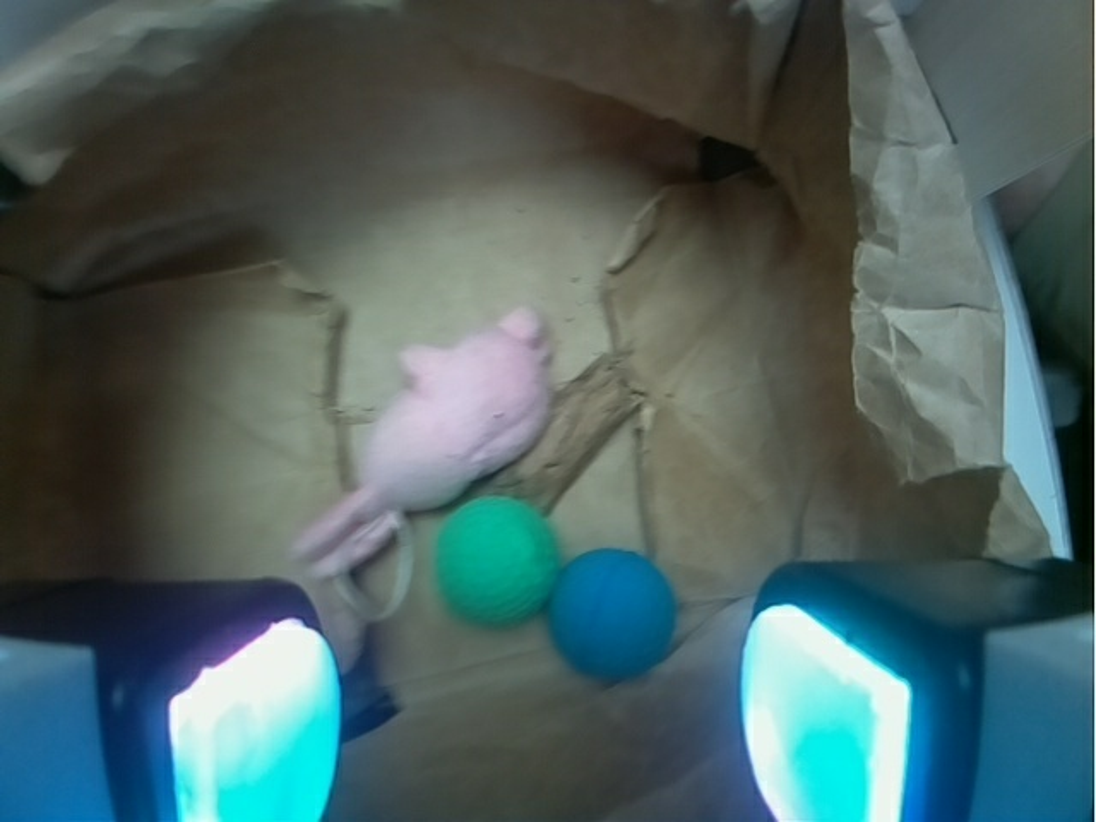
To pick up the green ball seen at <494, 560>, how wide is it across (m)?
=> About 0.038 metres
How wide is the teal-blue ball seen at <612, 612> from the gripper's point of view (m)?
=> About 0.040 metres
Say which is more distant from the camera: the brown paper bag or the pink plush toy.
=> The pink plush toy
